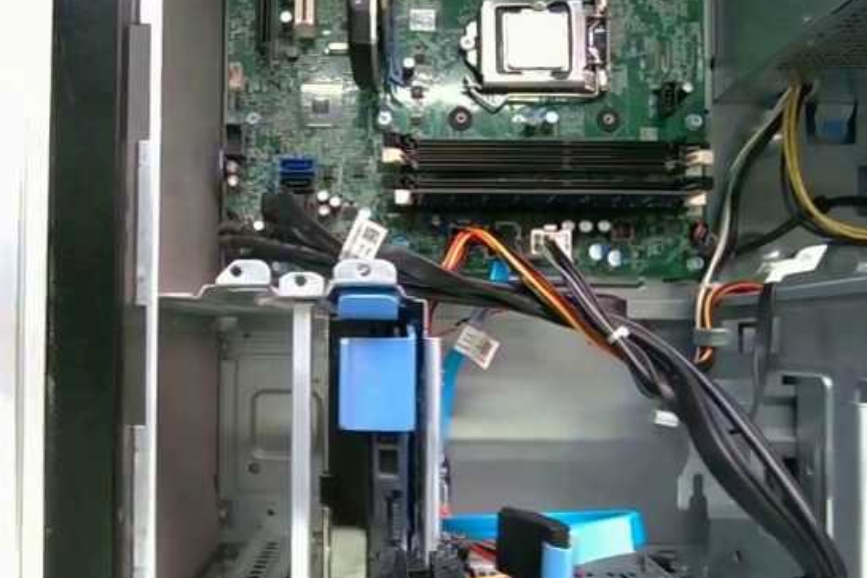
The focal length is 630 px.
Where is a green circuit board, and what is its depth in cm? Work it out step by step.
Pixel: (294, 102)
Opposite edges: (227, 100), (707, 111)
Apparent span = √((707 - 227)² + (111 - 100)²) = 480 px
True span ≈ 24.4 cm
Depth = focal length · true span / apparent span = 630 · 24.4 / 480 = 32.0 cm
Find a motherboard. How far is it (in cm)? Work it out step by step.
Pixel: (429, 86)
Opposite edges: (227, 109), (706, 109)
Apparent span = 706 - 227 = 479 px
True span ≈ 24.4 cm
Depth = focal length · true span / apparent span = 630 · 24.4 / 479 = 32.1 cm
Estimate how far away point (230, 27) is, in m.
0.320
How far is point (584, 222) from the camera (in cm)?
30.7
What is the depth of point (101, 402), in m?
0.160
